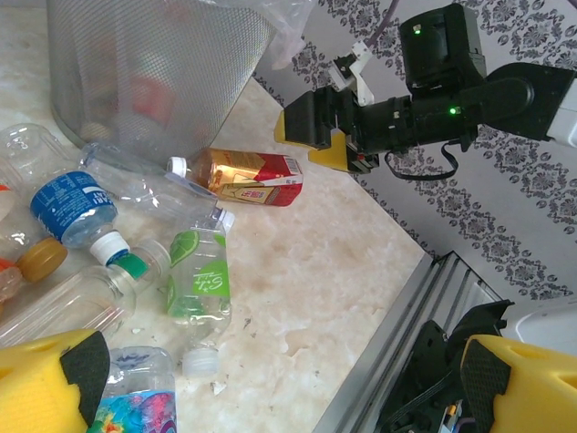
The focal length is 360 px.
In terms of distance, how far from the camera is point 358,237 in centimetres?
59.8

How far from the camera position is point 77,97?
1.261ft

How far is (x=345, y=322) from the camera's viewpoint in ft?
1.561

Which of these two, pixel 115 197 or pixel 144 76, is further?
pixel 115 197

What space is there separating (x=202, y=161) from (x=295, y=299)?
21.3cm

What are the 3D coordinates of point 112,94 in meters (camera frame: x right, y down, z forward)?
(-0.182, -0.126, 0.366)

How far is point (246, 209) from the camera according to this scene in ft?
1.681

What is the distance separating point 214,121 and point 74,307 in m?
0.264

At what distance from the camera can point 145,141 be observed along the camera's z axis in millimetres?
416

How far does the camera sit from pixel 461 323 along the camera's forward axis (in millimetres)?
421

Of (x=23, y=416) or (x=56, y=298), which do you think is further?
(x=56, y=298)

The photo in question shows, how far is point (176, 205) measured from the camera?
0.404 m

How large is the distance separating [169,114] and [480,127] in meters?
0.506

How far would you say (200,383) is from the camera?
34.2 centimetres

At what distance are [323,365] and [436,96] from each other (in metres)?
0.319

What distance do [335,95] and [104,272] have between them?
288mm

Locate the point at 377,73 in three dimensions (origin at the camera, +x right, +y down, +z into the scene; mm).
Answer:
(167, -268, 674)

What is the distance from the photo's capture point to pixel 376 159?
0.446 metres

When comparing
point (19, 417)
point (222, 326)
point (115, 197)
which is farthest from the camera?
point (115, 197)

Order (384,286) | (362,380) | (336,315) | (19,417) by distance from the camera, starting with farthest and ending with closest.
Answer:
(384,286) > (336,315) > (362,380) > (19,417)

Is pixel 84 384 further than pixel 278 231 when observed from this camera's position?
No

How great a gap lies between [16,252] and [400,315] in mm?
482

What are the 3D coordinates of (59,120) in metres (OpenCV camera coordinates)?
(-0.278, -0.116, 0.427)
